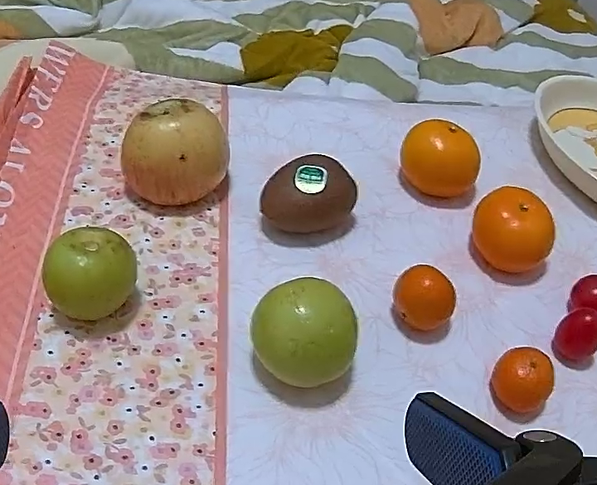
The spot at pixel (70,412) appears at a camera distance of 299 millimetres.
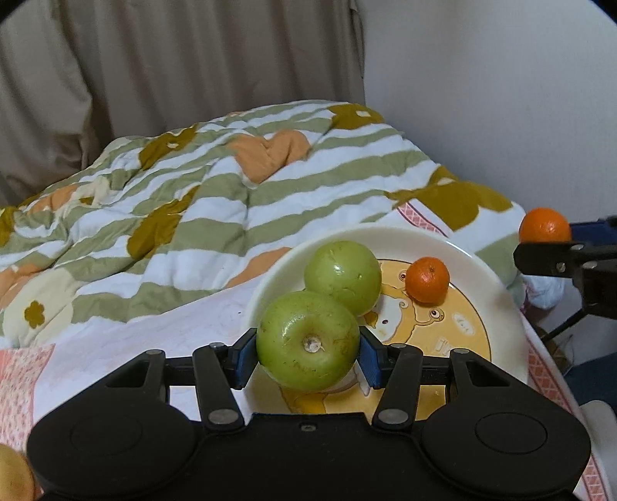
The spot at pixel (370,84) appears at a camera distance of 1019 millimetres.
